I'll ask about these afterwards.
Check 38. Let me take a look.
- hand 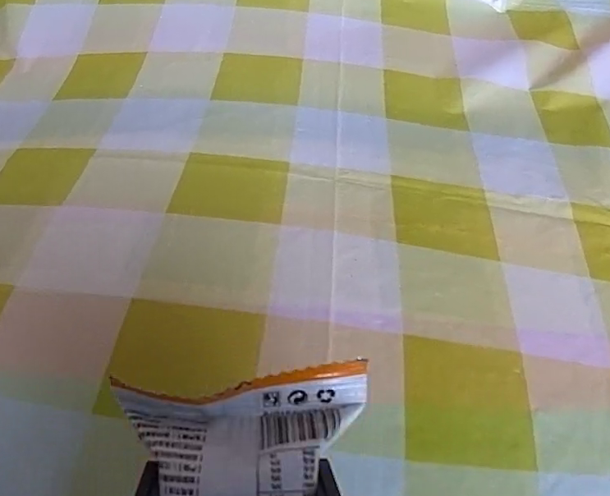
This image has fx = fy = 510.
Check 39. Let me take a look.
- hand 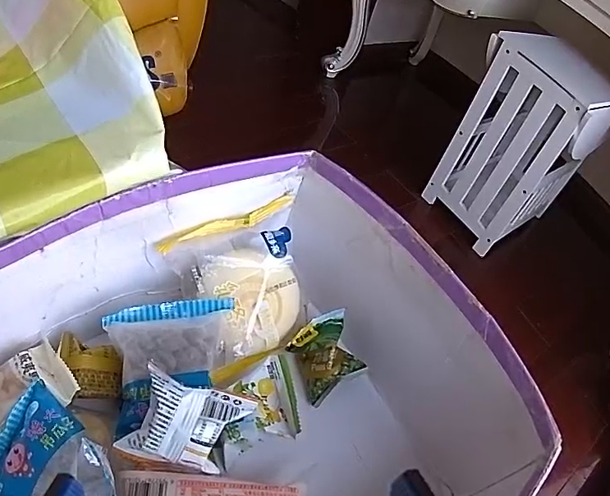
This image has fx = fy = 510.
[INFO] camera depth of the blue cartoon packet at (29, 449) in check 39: 8.6 in
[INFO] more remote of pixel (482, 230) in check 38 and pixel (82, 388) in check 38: pixel (482, 230) in check 38
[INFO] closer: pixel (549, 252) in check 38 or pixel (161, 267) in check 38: pixel (161, 267) in check 38
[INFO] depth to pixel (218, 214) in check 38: 9.7 in
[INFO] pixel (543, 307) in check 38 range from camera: 9.0 in
